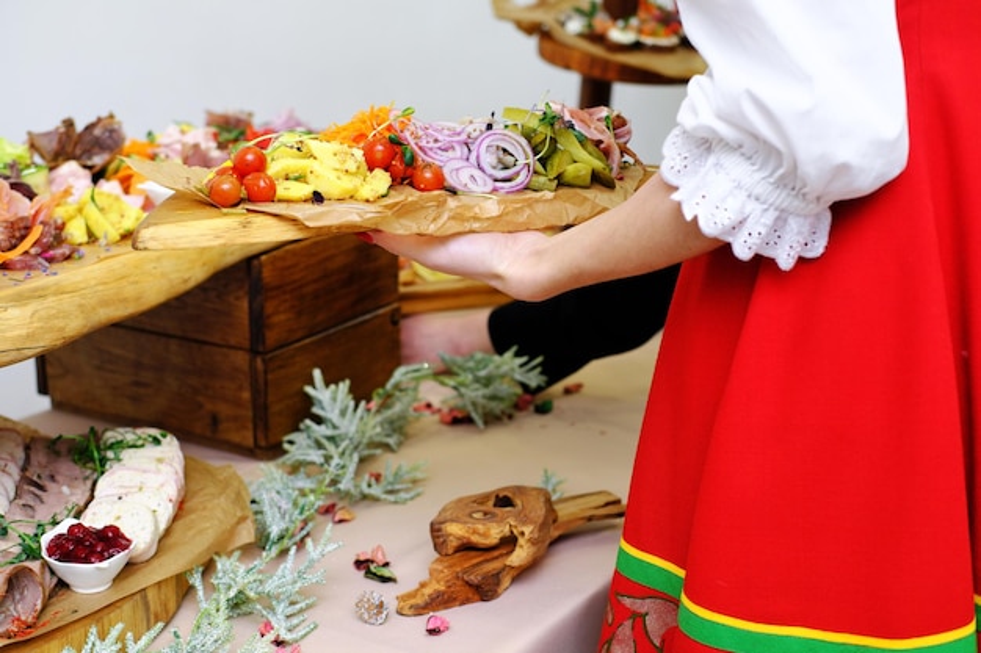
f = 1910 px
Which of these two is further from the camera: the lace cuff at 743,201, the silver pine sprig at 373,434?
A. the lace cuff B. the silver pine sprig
B
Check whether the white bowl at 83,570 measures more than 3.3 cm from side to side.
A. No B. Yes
B
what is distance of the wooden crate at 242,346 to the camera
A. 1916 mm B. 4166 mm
A
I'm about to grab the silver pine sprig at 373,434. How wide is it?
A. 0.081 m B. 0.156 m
B
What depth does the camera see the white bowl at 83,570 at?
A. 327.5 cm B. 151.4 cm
B
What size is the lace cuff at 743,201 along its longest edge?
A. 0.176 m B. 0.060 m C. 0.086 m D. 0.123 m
D
